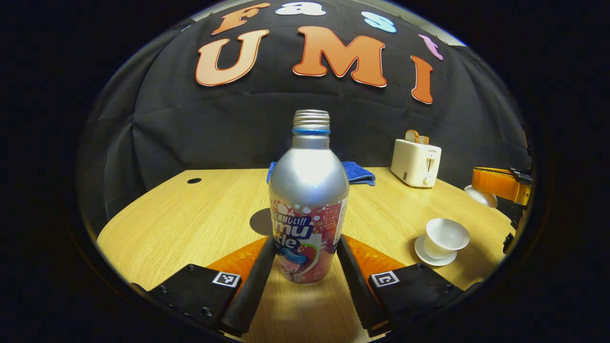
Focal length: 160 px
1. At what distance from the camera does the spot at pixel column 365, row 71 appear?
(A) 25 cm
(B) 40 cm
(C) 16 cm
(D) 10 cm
(B)
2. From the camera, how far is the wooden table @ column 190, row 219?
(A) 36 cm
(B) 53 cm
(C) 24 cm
(C)
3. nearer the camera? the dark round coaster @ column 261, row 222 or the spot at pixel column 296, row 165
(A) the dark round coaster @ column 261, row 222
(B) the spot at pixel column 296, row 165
(B)
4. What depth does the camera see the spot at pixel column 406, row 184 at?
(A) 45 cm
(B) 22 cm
(A)
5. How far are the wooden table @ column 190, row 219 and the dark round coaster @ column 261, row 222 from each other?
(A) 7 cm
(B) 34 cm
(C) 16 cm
(C)
